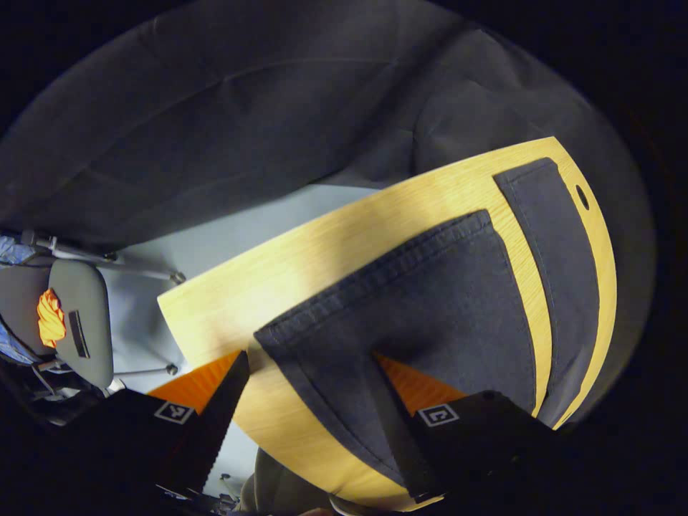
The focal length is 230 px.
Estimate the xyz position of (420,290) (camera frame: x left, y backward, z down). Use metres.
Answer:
(-0.058, -0.165, 0.027)

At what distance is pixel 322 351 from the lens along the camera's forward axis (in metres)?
0.151

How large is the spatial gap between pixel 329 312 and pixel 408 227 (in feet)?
0.316

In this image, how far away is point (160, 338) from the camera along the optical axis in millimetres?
789

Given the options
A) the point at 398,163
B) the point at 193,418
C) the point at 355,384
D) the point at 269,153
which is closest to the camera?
the point at 193,418

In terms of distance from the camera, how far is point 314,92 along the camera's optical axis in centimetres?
39.8

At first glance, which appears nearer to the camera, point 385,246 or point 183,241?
point 385,246

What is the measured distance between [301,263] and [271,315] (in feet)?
0.158

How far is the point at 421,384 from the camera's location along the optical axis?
0.099 metres

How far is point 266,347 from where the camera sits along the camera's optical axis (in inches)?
5.82

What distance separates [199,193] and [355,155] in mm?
544

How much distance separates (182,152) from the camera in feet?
1.339

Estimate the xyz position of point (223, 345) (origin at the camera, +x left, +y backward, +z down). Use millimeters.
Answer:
(90, -146, 77)

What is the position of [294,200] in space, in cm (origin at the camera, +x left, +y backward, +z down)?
(19.3, -87.0, -26.2)

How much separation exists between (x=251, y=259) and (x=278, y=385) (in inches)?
4.57

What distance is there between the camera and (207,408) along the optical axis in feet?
0.214

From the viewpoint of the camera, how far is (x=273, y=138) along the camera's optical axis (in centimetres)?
50.7

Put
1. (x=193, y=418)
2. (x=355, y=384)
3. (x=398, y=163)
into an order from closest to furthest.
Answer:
1. (x=193, y=418)
2. (x=355, y=384)
3. (x=398, y=163)

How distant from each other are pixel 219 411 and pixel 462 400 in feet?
0.369

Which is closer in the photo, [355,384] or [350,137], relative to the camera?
[355,384]

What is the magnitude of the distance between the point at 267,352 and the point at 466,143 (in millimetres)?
774

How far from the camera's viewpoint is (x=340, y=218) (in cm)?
17.0

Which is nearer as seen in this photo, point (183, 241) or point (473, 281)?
point (473, 281)
